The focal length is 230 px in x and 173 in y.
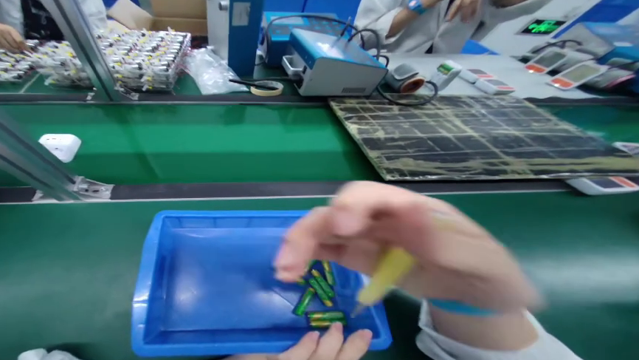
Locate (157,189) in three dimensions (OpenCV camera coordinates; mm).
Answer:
(-267, 22, 332)

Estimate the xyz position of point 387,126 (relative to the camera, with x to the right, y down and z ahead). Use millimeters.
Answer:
(131, -152, 597)

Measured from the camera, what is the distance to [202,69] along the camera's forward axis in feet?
1.802

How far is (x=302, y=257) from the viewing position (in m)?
0.103

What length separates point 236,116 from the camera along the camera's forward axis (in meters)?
0.744

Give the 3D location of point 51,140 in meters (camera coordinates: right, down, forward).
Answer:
(-0.478, -0.102, 0.285)

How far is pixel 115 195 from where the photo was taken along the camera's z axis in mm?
296

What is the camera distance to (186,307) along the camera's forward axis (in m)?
0.247

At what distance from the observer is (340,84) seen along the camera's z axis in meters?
0.617

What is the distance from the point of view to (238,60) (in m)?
0.583

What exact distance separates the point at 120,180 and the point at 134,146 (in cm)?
20.4

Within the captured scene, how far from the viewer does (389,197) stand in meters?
0.124

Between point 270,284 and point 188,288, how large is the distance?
0.107 metres

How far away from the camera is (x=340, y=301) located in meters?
0.321

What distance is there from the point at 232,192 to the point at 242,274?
0.168 metres
